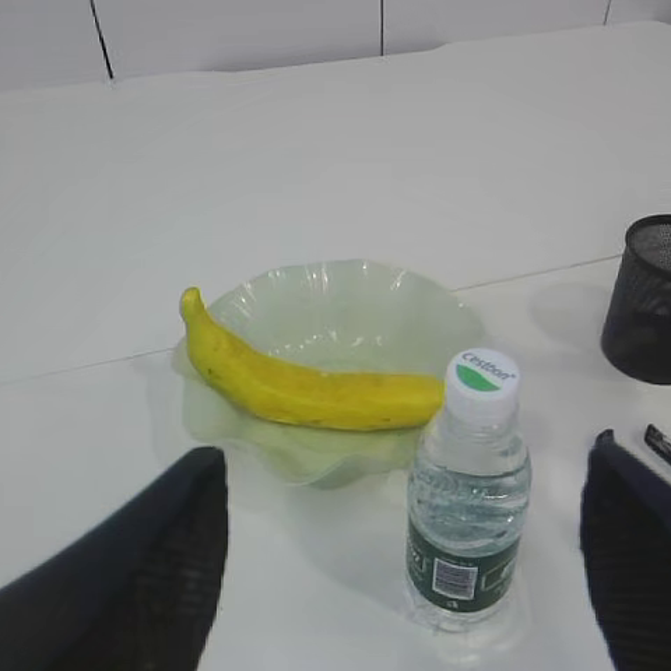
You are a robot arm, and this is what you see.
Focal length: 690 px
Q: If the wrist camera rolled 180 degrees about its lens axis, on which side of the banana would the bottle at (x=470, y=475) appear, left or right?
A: left
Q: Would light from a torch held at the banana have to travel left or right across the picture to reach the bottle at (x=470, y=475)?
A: right
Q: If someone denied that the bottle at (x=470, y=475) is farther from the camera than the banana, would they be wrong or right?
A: right
